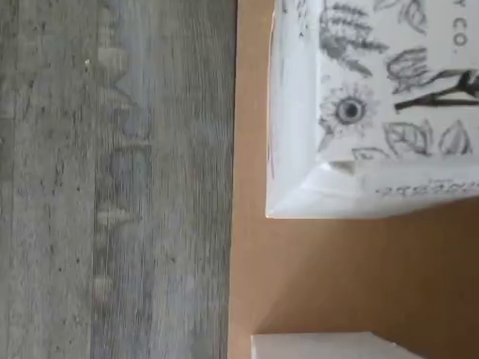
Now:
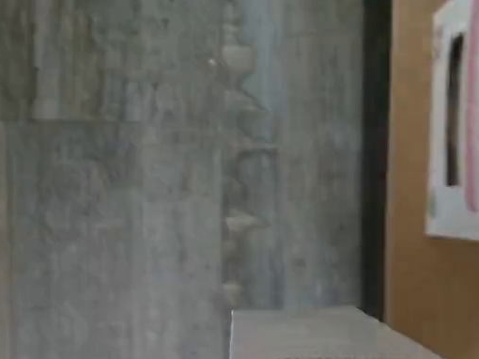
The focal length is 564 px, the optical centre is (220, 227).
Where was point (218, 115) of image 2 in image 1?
[92, 112]
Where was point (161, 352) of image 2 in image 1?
[27, 349]
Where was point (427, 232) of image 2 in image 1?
[268, 214]
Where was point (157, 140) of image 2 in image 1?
[30, 135]
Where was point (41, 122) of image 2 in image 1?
out of view
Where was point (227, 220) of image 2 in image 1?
[99, 214]
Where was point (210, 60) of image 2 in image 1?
[86, 61]
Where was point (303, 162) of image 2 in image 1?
[176, 158]
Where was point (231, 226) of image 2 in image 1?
[103, 219]
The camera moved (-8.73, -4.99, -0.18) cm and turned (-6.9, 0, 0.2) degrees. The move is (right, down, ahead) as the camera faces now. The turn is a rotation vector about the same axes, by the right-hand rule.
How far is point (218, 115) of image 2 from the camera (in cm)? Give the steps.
Match in image 1: (92, 112)
Lens distortion: small
Corrected for the turn = (92, 112) rotated by (6.9, 0, -0.2) degrees = (87, 40)
Disparity in x = 87 - 218 = -131 px
Pixels from centre = 87 - 220 = -133 px
Depth = (focal length * move right - pixels from centre * move ahead) / disparity = (564 * (-8.73) - (-133) * (-0.18)) / (-131) = (-4923.72 - 23.94) / (-131) = -4947.66 / (-131) = 37.8 cm
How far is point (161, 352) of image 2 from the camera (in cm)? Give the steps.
Match in image 1: (27, 349)
Lens distortion: small
Corrected for the turn = (27, 349) rotated by (6.9, 0, -0.2) degrees = (31, 280)
Disparity in x = 31 - 161 = -130 px
Pixels from centre = 31 - 220 = -189 px
Depth = (focal length * move right - pixels from centre * move ahead) / disparity = (564 * (-8.73) - (-189) * (-0.18)) / (-130) = (-4923.72 - 34.02) / (-130) = -4957.74 / (-130) = 38.1 cm
